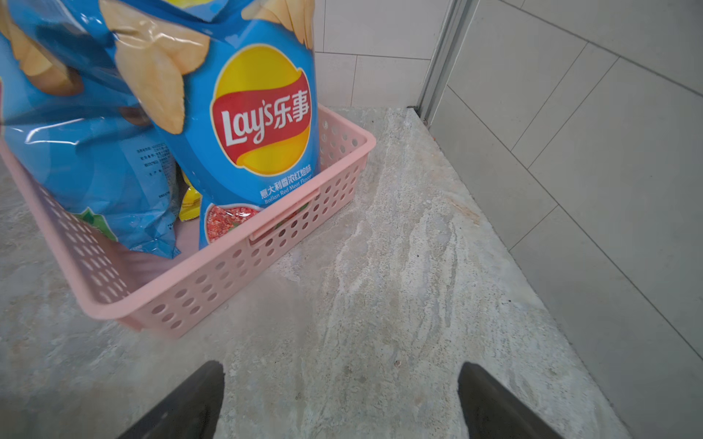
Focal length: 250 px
<question>Point (289, 183) — depth?</question>
<answer>0.210 m.</answer>
<question>Work out how far point (567, 274) is from the blue bag at (262, 125).</question>
<answer>0.355 m.</answer>
<question>how about point (402, 219), is it farther than 0.5 m from the camera
Answer yes or no.</question>
<answer>No.</answer>
<question>Depth estimate for point (174, 356), please.</question>
<answer>0.197 m.</answer>
<question>Report the depth value at the blue bag at (262, 125).</question>
<answer>0.173 m.</answer>
<question>closest to cam between point (567, 274) and point (187, 126)?</question>
<answer>Point (187, 126).</answer>
<question>Is point (232, 100) more remote from the camera than point (301, 298)? Answer yes or no.</question>
<answer>No.</answer>
